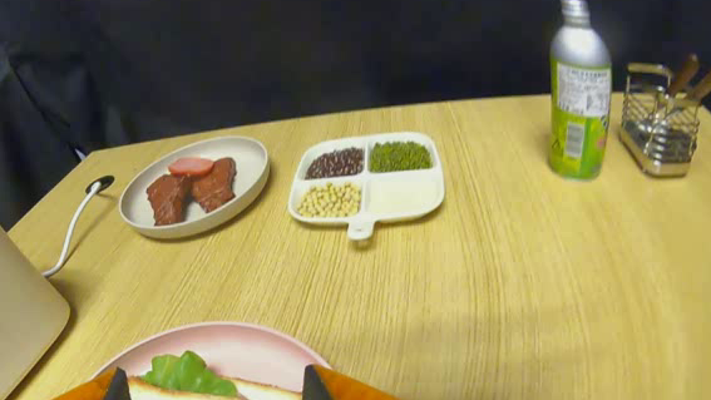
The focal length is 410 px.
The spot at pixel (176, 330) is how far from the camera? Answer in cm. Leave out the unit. 27.4
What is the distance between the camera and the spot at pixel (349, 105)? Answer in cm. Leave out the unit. 72.5
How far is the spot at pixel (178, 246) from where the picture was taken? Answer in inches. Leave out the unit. 16.3
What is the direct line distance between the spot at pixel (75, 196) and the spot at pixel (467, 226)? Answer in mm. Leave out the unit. 598
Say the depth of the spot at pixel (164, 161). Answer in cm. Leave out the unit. 55.1
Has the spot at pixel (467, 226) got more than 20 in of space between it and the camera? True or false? False
